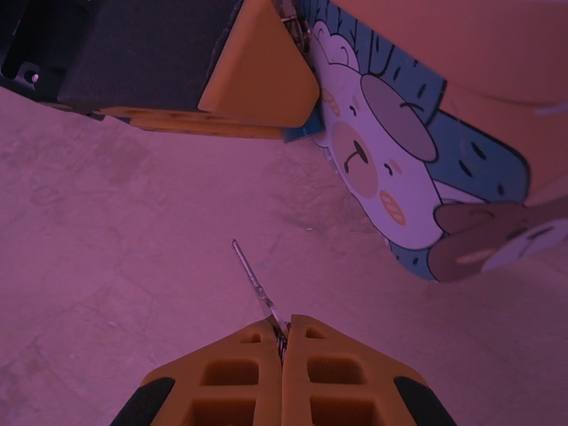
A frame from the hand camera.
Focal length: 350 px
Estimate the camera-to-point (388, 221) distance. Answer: 9.7cm
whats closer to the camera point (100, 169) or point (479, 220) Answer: point (479, 220)
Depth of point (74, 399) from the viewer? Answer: 21.6cm
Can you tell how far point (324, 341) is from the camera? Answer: 7.9cm
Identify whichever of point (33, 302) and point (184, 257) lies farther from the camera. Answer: point (33, 302)
